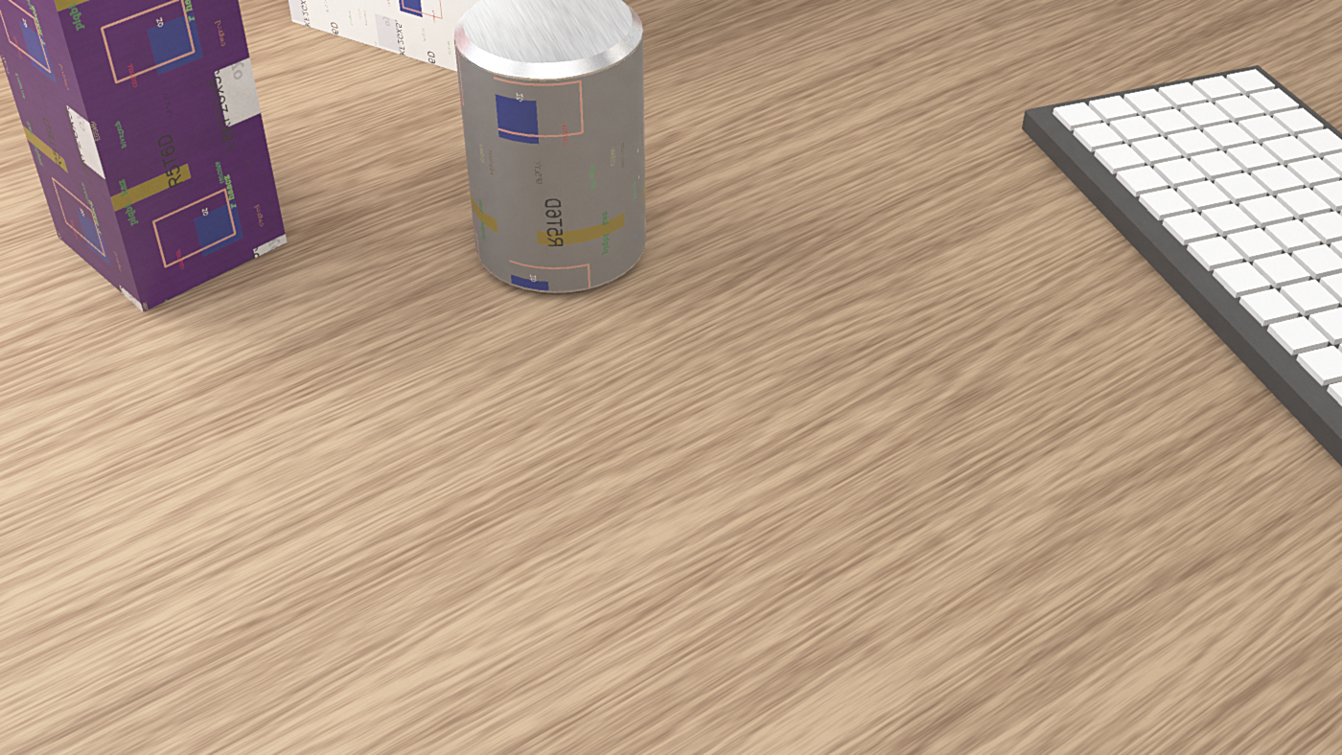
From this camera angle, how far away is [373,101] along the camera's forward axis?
777mm

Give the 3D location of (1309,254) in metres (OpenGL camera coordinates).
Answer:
(0.266, 0.051, -0.652)

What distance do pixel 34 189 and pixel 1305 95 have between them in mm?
614

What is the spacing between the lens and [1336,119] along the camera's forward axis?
2.504ft

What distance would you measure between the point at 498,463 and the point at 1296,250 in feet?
1.14

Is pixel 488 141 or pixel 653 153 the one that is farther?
pixel 653 153

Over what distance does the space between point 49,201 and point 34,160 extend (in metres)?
0.02

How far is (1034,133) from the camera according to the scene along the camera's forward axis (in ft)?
2.44

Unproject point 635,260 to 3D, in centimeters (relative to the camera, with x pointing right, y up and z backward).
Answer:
(-1.5, 5.0, -66.7)

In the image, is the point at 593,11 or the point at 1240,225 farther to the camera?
the point at 1240,225

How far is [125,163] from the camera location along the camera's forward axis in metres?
0.61

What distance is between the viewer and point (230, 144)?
0.64m

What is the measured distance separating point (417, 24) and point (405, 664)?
39.3cm

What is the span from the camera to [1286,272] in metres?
0.64

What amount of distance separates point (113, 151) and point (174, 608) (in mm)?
187

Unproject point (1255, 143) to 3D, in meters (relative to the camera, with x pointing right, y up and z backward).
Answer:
(0.269, 0.108, -0.722)

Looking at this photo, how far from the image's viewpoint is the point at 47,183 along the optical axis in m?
0.66

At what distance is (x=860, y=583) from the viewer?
538mm

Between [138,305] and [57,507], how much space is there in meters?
0.11

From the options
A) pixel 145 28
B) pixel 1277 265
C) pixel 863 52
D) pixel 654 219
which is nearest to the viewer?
pixel 145 28

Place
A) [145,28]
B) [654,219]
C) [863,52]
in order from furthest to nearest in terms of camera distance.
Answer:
[863,52], [654,219], [145,28]

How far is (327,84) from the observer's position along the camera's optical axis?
789 millimetres

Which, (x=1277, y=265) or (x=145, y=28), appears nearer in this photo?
(x=145, y=28)
